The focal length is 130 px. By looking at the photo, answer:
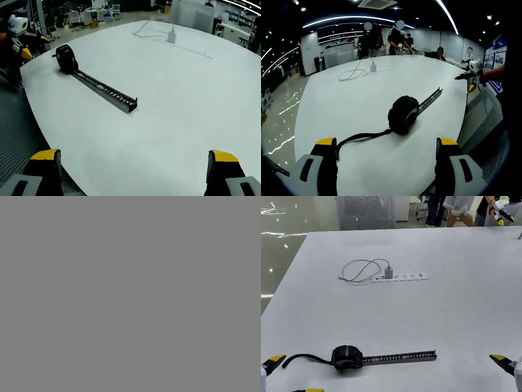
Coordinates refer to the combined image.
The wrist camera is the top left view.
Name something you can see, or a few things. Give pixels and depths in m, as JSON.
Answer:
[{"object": "blade", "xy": [104, 91], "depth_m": 0.275}]

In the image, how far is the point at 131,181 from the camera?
14.9 cm

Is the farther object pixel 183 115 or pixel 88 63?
pixel 88 63

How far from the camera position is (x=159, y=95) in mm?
276

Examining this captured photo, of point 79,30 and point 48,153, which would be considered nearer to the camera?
point 48,153

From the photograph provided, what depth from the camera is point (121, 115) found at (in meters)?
0.240

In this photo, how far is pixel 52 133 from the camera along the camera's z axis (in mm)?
204

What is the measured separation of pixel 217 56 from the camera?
45.1 centimetres

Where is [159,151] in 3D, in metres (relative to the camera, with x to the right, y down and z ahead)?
(0.044, 0.084, 0.183)

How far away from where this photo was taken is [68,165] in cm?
16.4

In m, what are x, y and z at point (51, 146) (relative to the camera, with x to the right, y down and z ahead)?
(-0.140, 0.089, 0.183)

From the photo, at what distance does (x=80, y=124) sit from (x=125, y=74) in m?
0.184

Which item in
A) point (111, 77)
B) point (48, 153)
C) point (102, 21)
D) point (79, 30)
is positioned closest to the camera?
point (48, 153)

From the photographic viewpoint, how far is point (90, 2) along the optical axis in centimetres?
376.1

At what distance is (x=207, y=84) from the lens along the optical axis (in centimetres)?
30.1

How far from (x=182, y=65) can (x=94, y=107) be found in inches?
11.67

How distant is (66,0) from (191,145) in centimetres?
563.7

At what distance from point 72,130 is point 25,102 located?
22.3 cm
